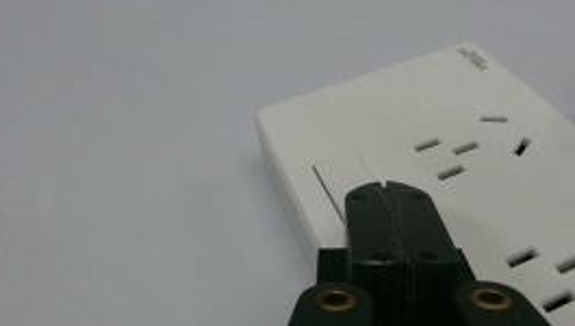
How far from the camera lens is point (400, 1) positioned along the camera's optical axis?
247 mm

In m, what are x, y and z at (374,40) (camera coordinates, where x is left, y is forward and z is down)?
(-0.042, 0.225, -0.058)

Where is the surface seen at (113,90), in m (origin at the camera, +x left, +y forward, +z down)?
(0.079, 0.229, -0.033)

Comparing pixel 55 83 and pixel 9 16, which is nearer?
pixel 55 83

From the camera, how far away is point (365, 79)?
0.532 feet

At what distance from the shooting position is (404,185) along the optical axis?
4.88 inches

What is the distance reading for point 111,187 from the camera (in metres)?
0.181

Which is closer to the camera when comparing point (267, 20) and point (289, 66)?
point (289, 66)

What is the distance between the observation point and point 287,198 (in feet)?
0.458

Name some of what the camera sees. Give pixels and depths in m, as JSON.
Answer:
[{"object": "square rocker switch", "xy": [343, 172], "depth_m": 0.132}, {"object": "white power strip", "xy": [489, 183], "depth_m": 0.120}]

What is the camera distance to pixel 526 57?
0.196 meters

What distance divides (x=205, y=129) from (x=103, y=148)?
4.1 cm

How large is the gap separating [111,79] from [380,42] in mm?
128

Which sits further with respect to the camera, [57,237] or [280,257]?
[57,237]

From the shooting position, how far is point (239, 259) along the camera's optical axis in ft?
0.485

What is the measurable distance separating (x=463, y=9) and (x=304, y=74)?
0.090 meters

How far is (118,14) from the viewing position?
285 millimetres

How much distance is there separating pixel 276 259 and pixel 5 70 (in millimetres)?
194
